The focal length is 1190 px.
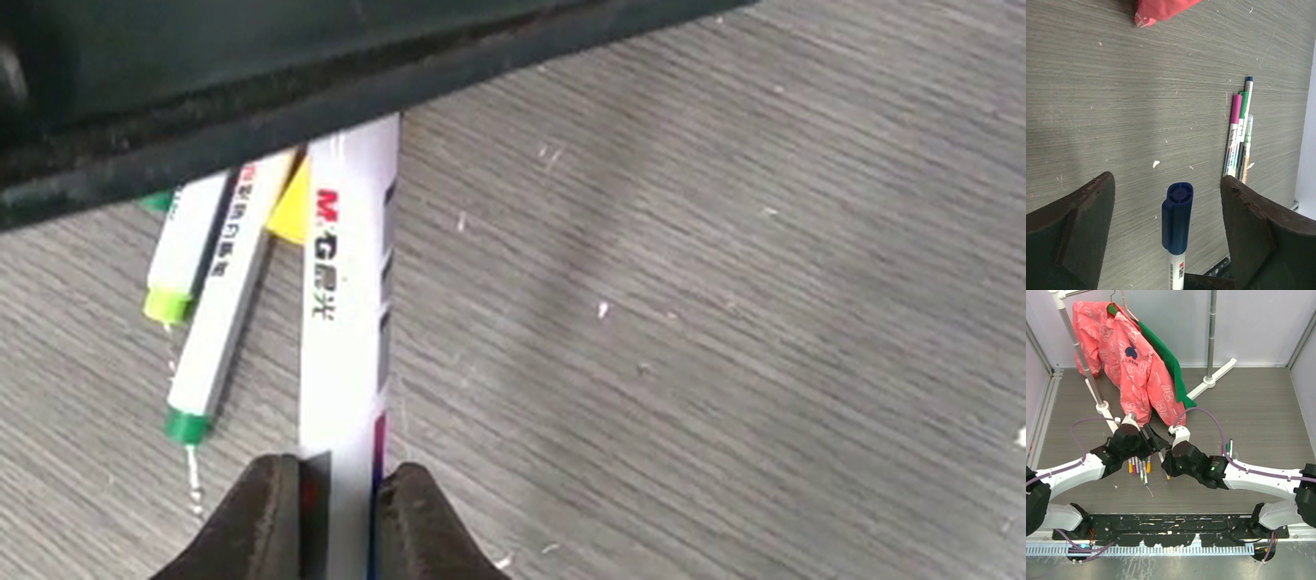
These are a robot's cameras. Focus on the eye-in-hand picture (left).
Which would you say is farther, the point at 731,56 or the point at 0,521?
the point at 0,521

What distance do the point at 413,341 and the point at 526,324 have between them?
0.024 metres

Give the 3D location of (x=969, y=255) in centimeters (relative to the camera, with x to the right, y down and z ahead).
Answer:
(8.2, -0.6, 22.7)

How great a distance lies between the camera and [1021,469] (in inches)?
8.78

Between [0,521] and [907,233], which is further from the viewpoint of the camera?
[0,521]

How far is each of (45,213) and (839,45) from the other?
0.187m

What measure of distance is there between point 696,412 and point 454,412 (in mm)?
49

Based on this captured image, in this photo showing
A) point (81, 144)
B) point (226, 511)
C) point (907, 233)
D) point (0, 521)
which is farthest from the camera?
point (0, 521)

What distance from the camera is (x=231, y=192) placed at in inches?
10.09

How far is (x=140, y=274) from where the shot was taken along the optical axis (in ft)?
0.875

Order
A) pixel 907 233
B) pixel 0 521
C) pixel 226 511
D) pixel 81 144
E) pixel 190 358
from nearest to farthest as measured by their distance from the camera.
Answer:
pixel 81 144, pixel 226 511, pixel 907 233, pixel 190 358, pixel 0 521

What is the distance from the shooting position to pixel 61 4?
0.275 ft

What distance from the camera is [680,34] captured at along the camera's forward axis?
0.789 ft

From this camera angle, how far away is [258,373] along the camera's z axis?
0.848 ft

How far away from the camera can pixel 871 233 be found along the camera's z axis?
0.757 feet

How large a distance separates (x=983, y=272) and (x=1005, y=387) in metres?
0.021

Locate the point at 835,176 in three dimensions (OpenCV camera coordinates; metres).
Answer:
(0.060, -0.021, 0.233)

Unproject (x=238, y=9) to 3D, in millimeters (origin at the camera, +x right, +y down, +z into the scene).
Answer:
(-21, -22, 91)

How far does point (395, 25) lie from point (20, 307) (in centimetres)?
20.8

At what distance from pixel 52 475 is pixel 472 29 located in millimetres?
209

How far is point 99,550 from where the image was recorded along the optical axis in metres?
0.266

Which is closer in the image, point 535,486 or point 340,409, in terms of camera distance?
point 340,409

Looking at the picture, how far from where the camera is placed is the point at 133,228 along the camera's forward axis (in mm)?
268
